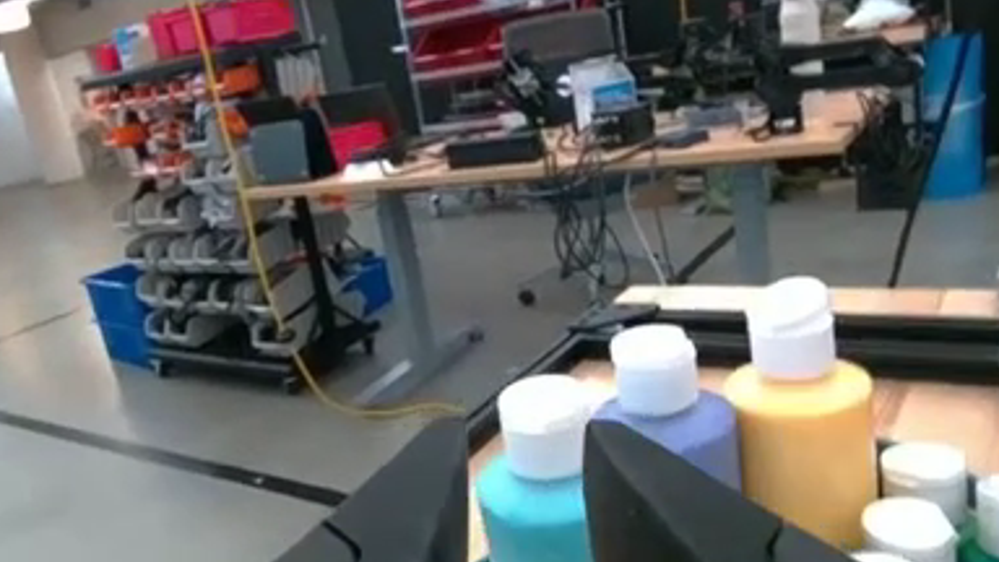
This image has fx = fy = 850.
| end effector approach distance the bottles seen at (706, 441) | 6 in. |
| lateral move to align with the bottles seen at (706, 441) | 3 in right. |
